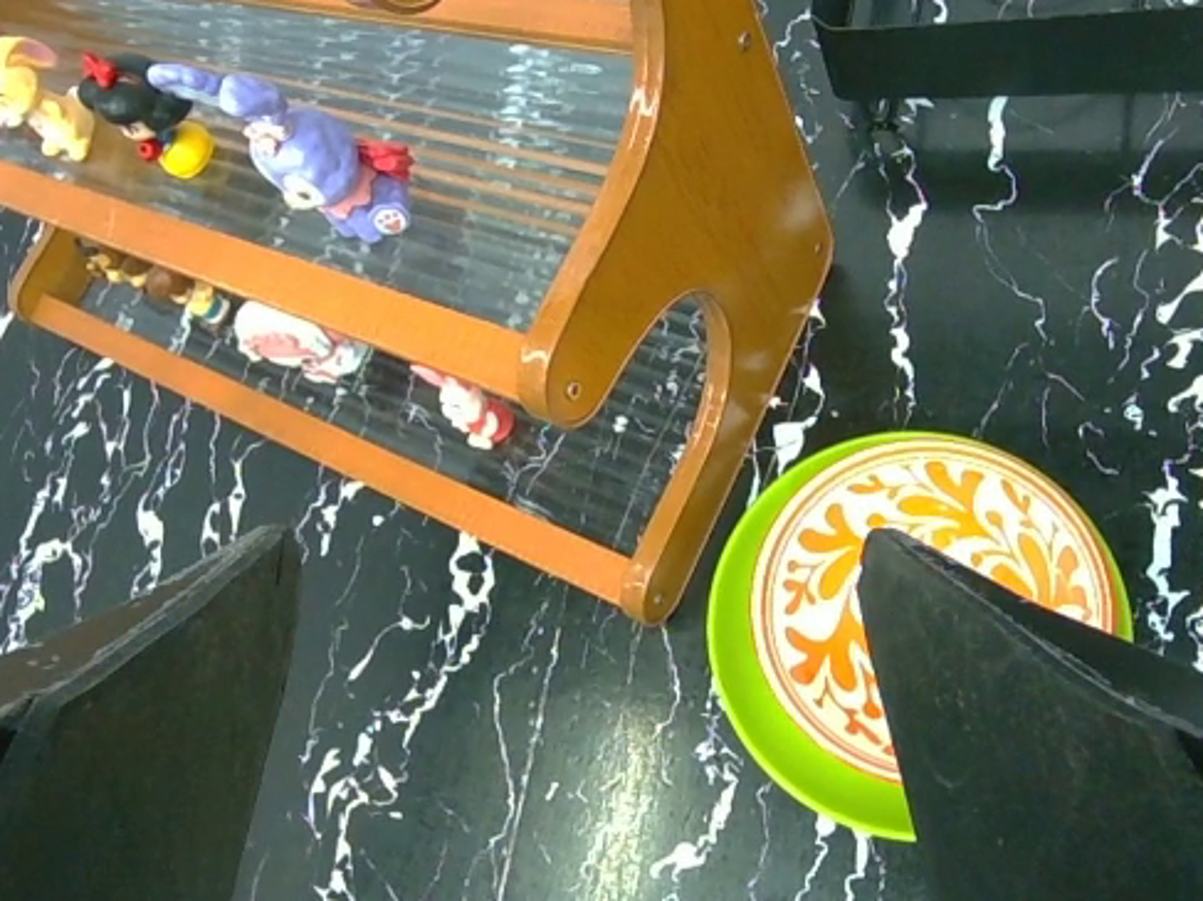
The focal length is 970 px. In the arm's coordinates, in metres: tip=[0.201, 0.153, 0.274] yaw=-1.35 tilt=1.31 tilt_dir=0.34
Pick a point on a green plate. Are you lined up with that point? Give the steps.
Green plate: pixel (865, 801)
Going straight down, the gripper lands at: (846, 712)
Error right in the picture ≈ -0.001 m
Error up in the picture ≈ -0.027 m
Picture right, in the arm's axes = (cos(yaw), sin(yaw)) = (cos(-1.35), sin(-1.35)) = (0.219, -0.976)
Picture up, in the arm's axes = (-sin(yaw), cos(yaw)) = (0.976, 0.219)
Move = error right * picture right + error up * picture up = -0.001 * (0.219, -0.976) + (-0.027) * (0.976, 0.219) = (-0.027, -0.005) m
Target = tip + move = (0.201, 0.153) + (-0.027, -0.005) = (0.174, 0.148) m
Distance to move = sqrt((-0.027)^2 + (-0.005)^2) = 0.027 m
Lined up (within 0.02 m)? 0.027 >= 0.02, so no
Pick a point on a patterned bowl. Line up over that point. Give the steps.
Patterned bowl: pixel (789, 652)
Going straight down, the gripper lands at: (846, 712)
Error right in the picture ≈ -0.016 m
Error up in the picture ≈ 0.021 m
Picture right, in the arm's axes = (cos(yaw), sin(yaw)) = (cos(-1.35), sin(-1.35)) = (0.219, -0.976)
Picture up, in the arm's axes = (-sin(yaw), cos(yaw)) = (0.976, 0.219)
Move = error right * picture right + error up * picture up = -0.016 * (0.219, -0.976) + 0.021 * (0.976, 0.219) = (0.017, 0.020) m
Target = tip + move = (0.201, 0.153) + (0.017, 0.020) = (0.218, 0.173) m
Distance to move = sqrt(0.017^2 + 0.020^2) = 0.026 m
Lined up to begin with (within 0.02 m)? 0.026 >= 0.02, so no
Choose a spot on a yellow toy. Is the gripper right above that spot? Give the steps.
Yellow toy: pixel (11, 70)
Going straight down, the gripper lands at: (846, 712)
Error right in the picture ≈ -0.284 m
Error up in the picture ≈ 0.256 m
Picture right, in the arm's axes = (cos(yaw), sin(yaw)) = (cos(-1.35), sin(-1.35)) = (0.219, -0.976)
Picture up, in the arm's axes = (-sin(yaw), cos(yaw)) = (0.976, 0.219)
Move = error right * picture right + error up * picture up = -0.284 * (0.219, -0.976) + 0.256 * (0.976, 0.219) = (0.188, 0.333) m
Target = tip + move = (0.201, 0.153) + (0.188, 0.333) = (0.389, 0.486) m
Distance to move = sqrt(0.188^2 + 0.333^2) = 0.382 m
Lined up (within 0.02 m)? 0.382 >= 0.02, so no
